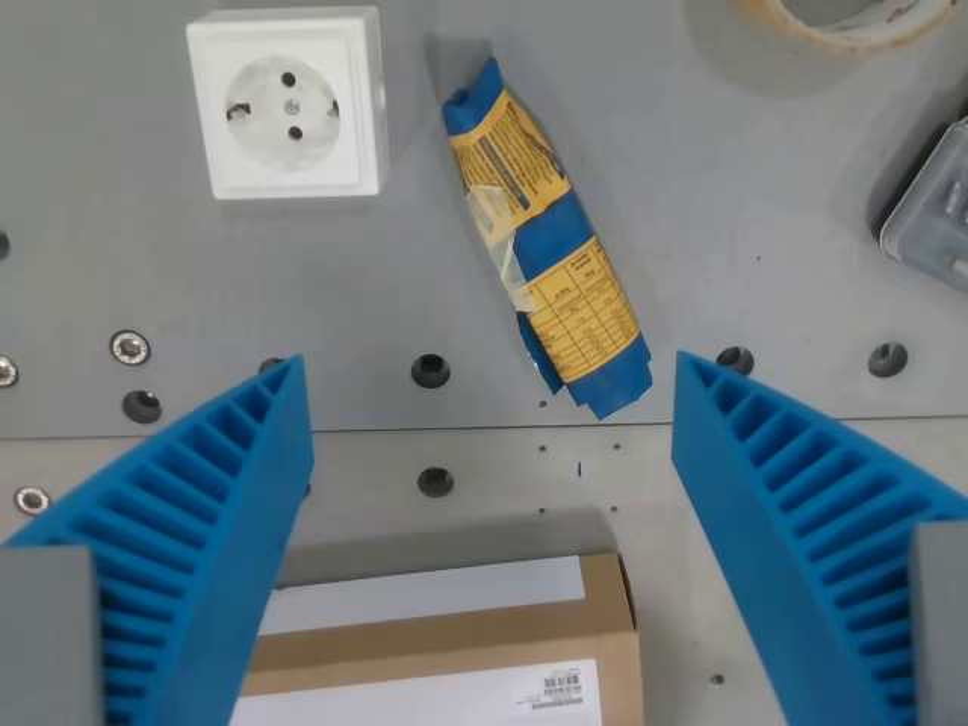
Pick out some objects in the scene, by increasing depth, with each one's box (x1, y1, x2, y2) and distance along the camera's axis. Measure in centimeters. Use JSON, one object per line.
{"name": "white power socket", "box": [188, 6, 389, 200], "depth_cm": 34.0}
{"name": "clear plastic case", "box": [880, 119, 968, 293], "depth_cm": 37.2}
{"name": "blue wrapped package", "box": [443, 57, 652, 419], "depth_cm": 38.4}
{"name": "brown cardboard box", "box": [233, 555, 643, 726], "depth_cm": 42.1}

